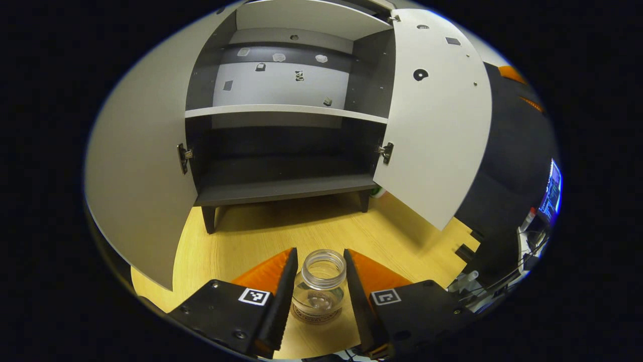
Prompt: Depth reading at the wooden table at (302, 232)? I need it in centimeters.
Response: 39.3 cm.

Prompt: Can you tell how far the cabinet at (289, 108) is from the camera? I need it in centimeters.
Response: 26.2 cm.

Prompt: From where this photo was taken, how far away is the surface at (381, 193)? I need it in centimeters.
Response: 52.8 cm.

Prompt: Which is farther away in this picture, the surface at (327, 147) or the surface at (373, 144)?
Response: The surface at (327, 147).

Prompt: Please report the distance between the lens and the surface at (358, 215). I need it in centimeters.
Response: 47.8 cm.

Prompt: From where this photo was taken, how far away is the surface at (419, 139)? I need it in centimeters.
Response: 27.5 cm.

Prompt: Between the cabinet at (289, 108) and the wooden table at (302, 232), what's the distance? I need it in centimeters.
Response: 32.6 cm.

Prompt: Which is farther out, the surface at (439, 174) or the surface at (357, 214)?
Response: The surface at (357, 214).

